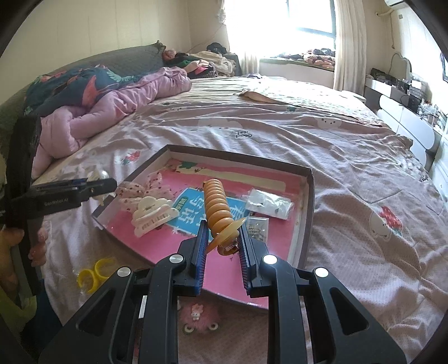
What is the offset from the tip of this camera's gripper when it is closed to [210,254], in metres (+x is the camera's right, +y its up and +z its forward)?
(-0.016, -0.053, 0.076)

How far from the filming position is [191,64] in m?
1.669

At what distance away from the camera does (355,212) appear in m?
0.208

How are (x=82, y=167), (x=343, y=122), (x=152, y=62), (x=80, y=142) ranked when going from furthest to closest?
(x=152, y=62), (x=80, y=142), (x=343, y=122), (x=82, y=167)

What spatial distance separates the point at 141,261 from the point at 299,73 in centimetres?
290.9

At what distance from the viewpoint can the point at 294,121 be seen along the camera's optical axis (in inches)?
19.24

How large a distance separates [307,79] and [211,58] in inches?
58.13

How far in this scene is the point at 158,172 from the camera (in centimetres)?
33.1

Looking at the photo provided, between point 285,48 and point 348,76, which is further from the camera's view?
point 285,48

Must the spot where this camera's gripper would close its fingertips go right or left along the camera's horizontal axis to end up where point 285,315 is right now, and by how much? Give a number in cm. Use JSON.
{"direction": "right", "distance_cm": 2.0}

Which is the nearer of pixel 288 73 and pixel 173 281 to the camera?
pixel 173 281

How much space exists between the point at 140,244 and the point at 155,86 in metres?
1.076

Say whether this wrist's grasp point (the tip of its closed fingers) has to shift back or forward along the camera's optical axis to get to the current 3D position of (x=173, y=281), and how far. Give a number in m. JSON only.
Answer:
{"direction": "back", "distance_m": 0.067}

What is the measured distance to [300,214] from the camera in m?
0.238

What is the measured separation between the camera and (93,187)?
156 mm

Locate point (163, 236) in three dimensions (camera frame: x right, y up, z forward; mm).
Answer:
(-85, -76, 230)

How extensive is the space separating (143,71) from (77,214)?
1.907m

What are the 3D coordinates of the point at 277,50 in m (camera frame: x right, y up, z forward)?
(0.893, 2.153, 2.071)

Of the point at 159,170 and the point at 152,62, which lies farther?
the point at 152,62

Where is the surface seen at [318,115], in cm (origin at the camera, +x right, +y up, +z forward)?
(35.1, 24.9, 52.3)

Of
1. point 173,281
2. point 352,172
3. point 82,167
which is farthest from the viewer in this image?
point 82,167

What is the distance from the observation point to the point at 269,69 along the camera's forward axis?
221.4 cm

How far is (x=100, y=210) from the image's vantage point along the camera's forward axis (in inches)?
9.21

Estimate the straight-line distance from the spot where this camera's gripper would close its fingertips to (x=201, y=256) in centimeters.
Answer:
4.9

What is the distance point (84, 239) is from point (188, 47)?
3.211 m

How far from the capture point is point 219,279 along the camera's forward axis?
0.180 m

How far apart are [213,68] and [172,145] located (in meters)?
2.028
